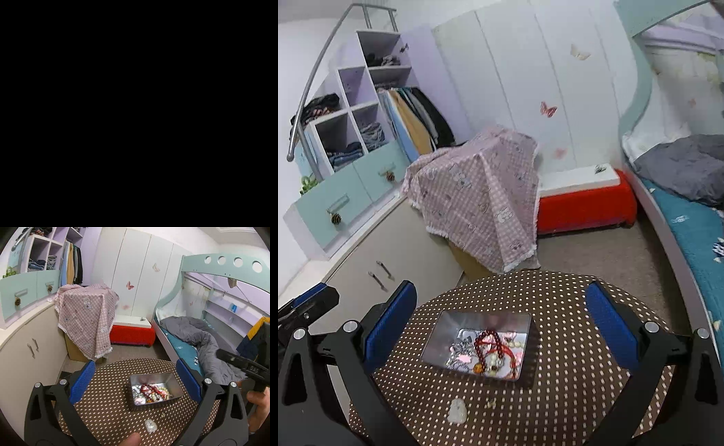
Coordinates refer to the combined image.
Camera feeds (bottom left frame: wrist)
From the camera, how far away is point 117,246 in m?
1.14

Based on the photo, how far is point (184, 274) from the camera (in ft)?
4.77

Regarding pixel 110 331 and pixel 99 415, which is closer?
pixel 99 415

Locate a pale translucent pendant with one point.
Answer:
(150, 426)

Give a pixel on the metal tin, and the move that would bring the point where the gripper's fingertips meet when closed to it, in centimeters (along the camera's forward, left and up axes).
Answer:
(156, 391), offset (15.8, -6.7, -15.7)

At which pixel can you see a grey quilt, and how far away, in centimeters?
(194, 331), 120.6 centimeters

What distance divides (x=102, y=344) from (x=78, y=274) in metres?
0.97

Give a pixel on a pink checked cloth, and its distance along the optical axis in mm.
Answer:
(86,317), 872 mm

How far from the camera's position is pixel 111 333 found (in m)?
1.44

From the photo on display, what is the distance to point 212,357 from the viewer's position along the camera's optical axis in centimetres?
73.3

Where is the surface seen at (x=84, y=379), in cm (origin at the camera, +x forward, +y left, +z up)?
(8.5, 5.0, -4.8)

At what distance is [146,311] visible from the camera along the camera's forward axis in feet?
5.76

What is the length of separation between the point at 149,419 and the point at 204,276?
1.72m

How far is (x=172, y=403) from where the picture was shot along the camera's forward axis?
25.0cm

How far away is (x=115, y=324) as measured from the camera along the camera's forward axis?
4.729 feet

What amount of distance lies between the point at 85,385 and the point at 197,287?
7.164 feet

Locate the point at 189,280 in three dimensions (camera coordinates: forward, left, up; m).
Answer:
(1.546, -0.970, 0.923)

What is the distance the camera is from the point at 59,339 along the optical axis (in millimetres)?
860

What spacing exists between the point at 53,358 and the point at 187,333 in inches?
60.90

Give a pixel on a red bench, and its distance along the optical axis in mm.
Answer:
[132, 333], 1500 mm

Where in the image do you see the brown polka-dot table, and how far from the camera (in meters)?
(108, 404), 0.233 meters

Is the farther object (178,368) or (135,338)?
(135,338)

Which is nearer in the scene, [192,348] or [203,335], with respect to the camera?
[203,335]
